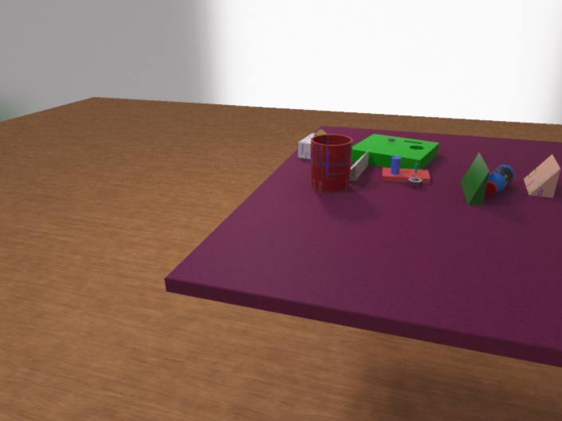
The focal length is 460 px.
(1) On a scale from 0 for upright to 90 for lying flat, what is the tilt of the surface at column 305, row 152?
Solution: ~0°
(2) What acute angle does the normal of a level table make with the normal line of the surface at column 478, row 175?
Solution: ~69°
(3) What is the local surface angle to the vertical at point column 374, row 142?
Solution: ~90°
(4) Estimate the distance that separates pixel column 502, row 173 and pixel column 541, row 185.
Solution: ~9.0 centimeters
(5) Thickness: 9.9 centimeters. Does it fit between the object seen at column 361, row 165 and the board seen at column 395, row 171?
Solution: Nope
